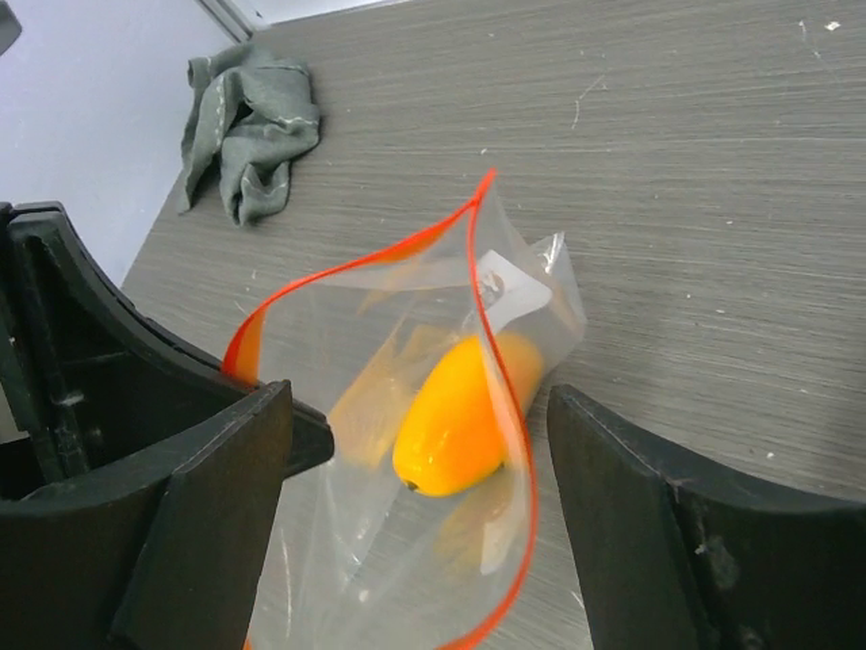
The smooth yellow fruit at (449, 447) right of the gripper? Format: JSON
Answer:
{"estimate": true}
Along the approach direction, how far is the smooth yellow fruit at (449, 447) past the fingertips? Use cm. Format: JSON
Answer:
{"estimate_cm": 6.8}
